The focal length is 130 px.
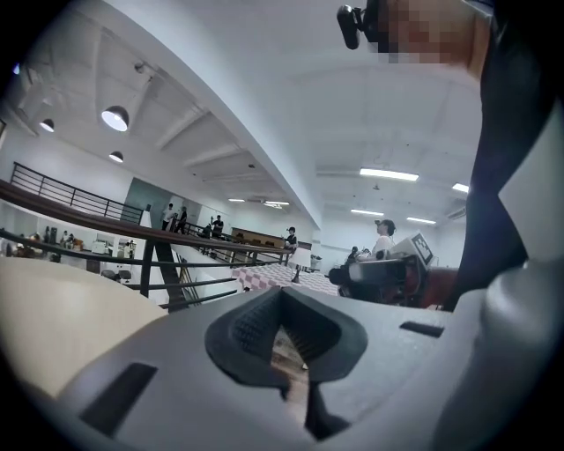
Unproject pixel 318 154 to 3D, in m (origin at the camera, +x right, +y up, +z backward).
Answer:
(1.019, 1.846, -3.304)

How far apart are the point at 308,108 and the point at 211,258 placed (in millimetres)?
4901

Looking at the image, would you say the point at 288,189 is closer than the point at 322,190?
Yes

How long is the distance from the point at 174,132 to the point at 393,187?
24.721 feet

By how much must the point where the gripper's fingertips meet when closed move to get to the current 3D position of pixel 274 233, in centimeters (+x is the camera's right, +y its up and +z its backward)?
(-33.0, -51.4, -660.4)

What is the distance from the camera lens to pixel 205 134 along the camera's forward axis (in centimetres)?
346.0

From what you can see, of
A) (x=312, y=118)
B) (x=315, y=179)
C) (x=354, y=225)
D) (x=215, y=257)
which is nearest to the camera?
(x=312, y=118)

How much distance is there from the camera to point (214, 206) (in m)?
7.220

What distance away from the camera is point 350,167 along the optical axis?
135.28 inches

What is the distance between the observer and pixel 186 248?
14.885ft

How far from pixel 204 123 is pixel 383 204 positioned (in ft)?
22.649

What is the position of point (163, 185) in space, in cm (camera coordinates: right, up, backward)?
(-538.6, 171.6, -483.5)

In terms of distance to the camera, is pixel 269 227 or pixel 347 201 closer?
pixel 347 201

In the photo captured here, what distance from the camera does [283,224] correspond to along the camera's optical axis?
665.6 centimetres

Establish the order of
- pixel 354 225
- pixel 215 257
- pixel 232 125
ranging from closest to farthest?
pixel 232 125
pixel 215 257
pixel 354 225

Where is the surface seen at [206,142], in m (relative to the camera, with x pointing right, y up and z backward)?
(-2.551, 2.776, -3.833)

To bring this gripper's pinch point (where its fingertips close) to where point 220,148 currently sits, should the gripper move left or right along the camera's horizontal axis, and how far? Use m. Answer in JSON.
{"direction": "left", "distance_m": 2.122}

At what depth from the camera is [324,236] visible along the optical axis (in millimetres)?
6023

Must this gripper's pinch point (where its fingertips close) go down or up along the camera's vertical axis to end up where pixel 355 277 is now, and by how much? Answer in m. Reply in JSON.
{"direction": "down", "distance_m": 0.022}

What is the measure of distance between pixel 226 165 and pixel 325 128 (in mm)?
3988

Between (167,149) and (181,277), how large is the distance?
548.0cm

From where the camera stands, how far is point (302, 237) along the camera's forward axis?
6311 millimetres

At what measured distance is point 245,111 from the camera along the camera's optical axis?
3.885 feet

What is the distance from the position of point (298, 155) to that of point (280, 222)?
14.025ft

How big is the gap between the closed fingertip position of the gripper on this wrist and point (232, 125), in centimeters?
163.8

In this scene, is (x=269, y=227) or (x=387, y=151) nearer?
(x=387, y=151)

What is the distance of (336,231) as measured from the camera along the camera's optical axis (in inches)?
229.09
